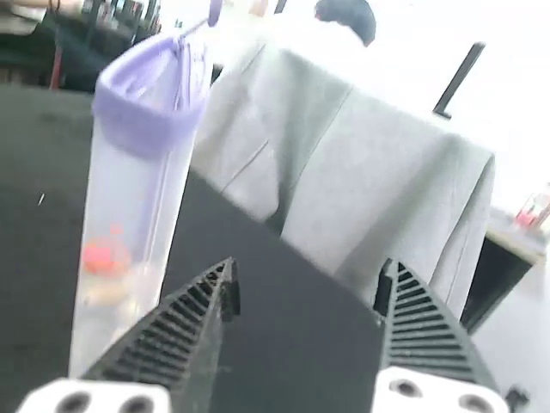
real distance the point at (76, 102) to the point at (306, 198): 40 cm.
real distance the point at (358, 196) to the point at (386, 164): 6 cm.
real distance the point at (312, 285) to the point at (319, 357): 11 cm.
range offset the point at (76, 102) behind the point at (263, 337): 27 cm.
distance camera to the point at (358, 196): 55 cm.
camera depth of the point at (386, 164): 55 cm.
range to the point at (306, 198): 57 cm.
